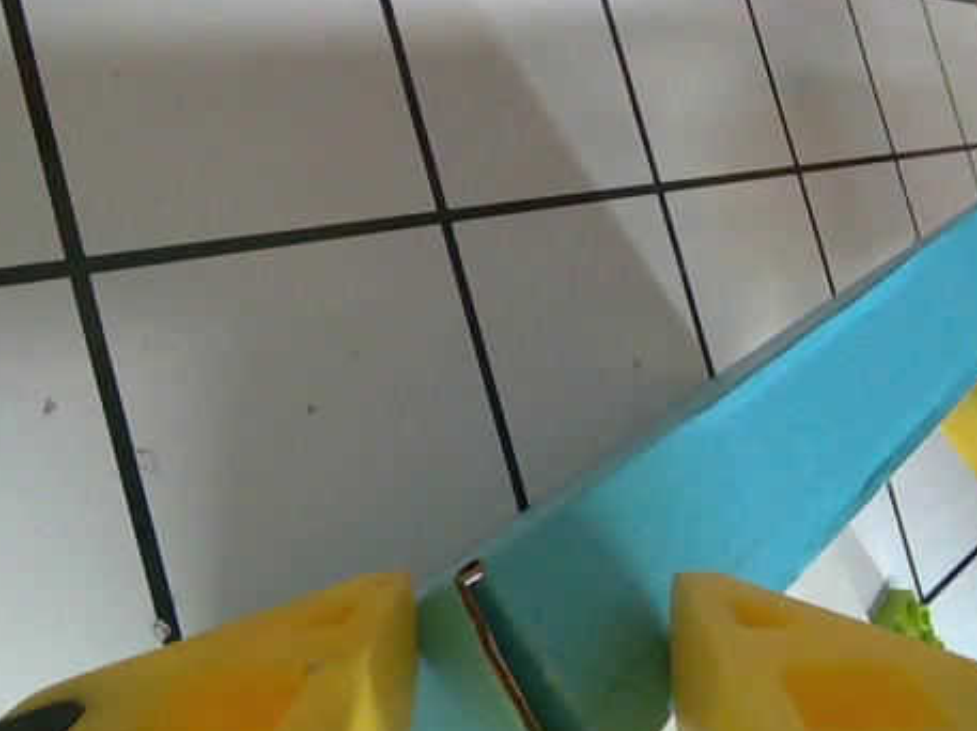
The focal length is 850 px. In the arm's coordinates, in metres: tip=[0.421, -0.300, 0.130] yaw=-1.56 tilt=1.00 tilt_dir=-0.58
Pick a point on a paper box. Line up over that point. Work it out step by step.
Paper box: pixel (811, 430)
Spot straight below the gripper: (539, 611)
Error right in the image ≈ 0.048 m
Error up in the image ≈ 0.024 m
Image right, in the arm's axes = (cos(yaw), sin(yaw)) = (cos(-1.56), sin(-1.56)) = (0.011, -1.000)
Image up, in the arm's axes = (-sin(yaw), cos(yaw)) = (1.000, 0.011)
Move = error right * image right + error up * image up = 0.048 * (0.011, -1.000) + 0.024 * (1.000, 0.011) = (0.025, -0.048) m
Target = tip + move = (0.421, -0.300) + (0.025, -0.048) = (0.446, -0.348) m
Distance to move = sqrt(0.025^2 + (-0.048)^2) = 0.054 m
Lined up to begin with (within 0.02 m)? 0.054 >= 0.02, so no
